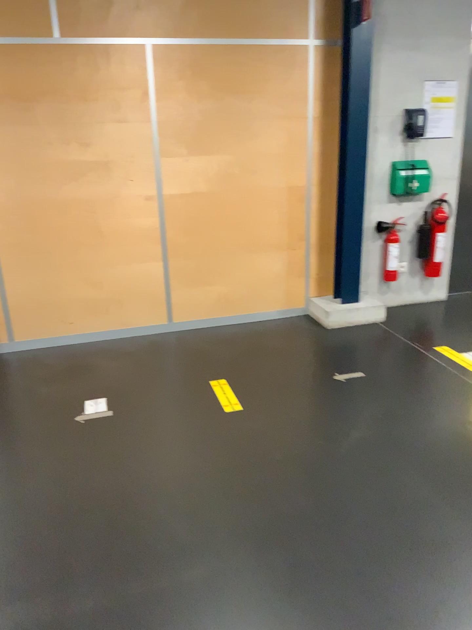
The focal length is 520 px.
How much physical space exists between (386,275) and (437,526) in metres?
2.55

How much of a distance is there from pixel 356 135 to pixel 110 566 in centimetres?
319

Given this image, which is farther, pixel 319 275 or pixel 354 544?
pixel 319 275

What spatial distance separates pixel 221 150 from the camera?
149 inches

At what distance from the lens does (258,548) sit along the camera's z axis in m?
1.94

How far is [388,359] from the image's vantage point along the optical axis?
11.5ft

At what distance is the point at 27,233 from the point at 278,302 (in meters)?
1.97

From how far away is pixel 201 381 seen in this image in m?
3.27

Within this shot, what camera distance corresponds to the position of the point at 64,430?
277cm

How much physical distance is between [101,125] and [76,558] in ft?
8.90

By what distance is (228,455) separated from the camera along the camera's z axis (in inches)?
98.9

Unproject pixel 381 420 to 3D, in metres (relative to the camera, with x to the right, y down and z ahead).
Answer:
(0.78, 0.60, 2.77)

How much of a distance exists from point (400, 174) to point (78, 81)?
2451mm

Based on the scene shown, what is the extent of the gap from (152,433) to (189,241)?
1.68 meters

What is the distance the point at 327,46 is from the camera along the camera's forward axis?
3.77 meters

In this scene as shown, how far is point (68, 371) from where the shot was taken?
3.48 m

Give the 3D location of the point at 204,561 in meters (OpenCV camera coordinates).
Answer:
(-0.11, 0.92, 1.89)

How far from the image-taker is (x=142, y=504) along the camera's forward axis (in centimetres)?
219

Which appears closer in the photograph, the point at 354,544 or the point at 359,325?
the point at 354,544

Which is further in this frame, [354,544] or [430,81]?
[430,81]

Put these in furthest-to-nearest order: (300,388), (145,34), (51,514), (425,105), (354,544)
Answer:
1. (425,105)
2. (145,34)
3. (300,388)
4. (51,514)
5. (354,544)

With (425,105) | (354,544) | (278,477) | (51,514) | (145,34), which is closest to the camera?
(354,544)

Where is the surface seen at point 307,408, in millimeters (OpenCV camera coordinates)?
(405, 561, 2920)
